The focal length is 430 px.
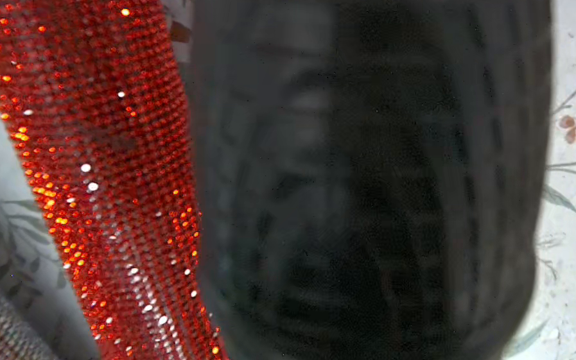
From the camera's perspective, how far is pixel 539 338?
19.0 cm

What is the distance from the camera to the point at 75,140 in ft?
0.360

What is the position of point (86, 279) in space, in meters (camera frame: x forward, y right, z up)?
(0.127, -0.049, -0.022)

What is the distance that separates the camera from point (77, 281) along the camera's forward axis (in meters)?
0.129

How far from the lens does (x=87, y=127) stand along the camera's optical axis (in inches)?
4.28

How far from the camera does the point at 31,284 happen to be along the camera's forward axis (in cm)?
17.2

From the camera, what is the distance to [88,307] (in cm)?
13.2

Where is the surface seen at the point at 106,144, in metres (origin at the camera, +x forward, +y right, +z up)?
(0.111, -0.041, 0.009)

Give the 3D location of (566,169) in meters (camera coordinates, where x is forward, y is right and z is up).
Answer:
(0.152, 0.109, 0.003)

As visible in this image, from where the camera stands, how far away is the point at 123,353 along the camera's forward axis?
0.447 feet

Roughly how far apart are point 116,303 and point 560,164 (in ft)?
0.503

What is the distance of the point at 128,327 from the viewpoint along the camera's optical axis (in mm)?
132

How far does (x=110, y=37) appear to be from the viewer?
104mm
